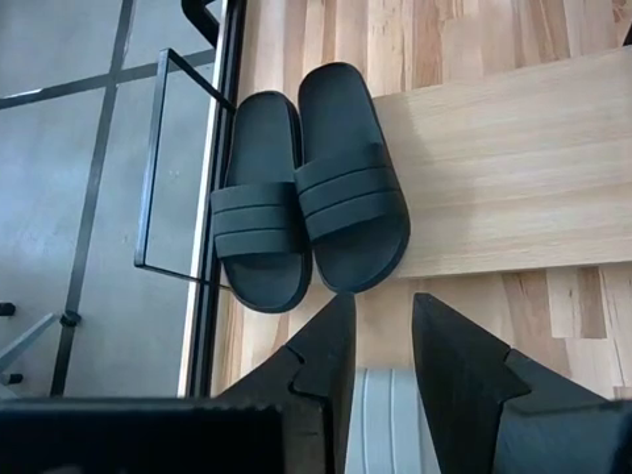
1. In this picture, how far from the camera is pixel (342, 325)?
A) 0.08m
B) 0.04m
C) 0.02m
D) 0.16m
A)
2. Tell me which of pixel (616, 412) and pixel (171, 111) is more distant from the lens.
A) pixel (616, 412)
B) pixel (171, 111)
B)
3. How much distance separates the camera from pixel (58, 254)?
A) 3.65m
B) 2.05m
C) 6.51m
B)
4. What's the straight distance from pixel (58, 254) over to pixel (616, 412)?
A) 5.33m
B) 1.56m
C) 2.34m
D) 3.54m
C)
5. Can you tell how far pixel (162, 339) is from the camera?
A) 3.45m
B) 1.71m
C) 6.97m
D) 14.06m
B)
